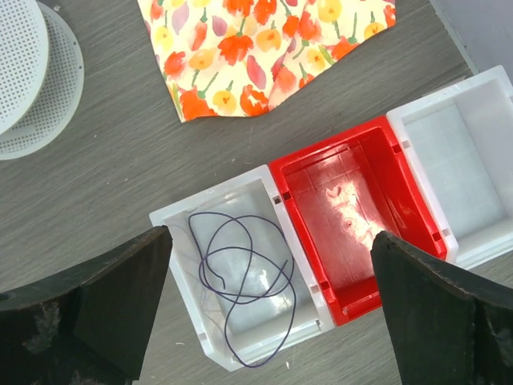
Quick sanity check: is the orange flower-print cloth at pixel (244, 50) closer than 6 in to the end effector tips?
no
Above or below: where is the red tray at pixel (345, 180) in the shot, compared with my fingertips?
above
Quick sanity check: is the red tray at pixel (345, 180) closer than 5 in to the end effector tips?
no
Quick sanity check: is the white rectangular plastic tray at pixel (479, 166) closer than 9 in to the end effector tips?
no
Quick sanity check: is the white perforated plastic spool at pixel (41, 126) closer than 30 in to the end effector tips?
yes
